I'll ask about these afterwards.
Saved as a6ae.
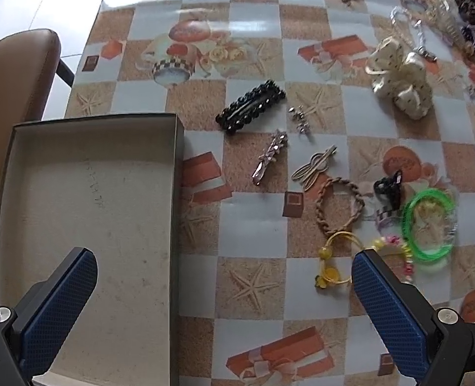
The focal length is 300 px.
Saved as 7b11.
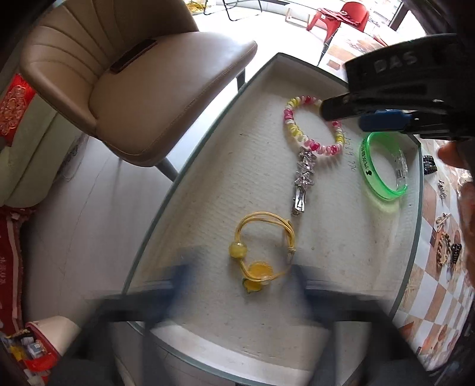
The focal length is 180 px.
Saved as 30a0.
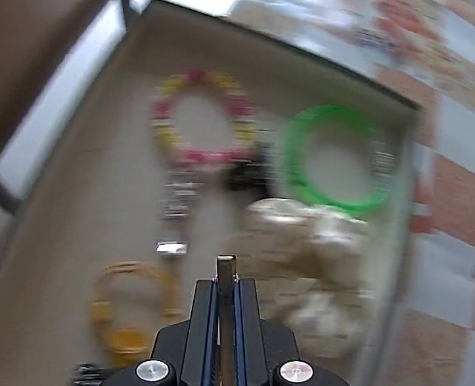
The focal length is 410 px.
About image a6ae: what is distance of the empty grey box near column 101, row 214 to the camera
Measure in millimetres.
290 millimetres

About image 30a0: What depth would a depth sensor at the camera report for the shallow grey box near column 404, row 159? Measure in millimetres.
267 millimetres

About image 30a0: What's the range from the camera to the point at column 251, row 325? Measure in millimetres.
95 millimetres

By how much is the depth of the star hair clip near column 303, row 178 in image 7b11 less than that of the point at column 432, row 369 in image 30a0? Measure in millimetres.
96 millimetres

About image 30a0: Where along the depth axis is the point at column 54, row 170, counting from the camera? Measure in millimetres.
215 millimetres

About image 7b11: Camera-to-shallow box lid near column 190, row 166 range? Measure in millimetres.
121 millimetres

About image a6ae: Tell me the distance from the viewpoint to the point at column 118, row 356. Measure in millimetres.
262 millimetres

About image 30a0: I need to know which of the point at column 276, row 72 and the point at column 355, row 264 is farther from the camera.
the point at column 276, row 72

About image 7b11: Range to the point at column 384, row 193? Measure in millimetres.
144 millimetres

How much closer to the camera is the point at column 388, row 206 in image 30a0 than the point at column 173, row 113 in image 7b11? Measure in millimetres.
45 millimetres

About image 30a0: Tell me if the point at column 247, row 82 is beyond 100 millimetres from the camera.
yes

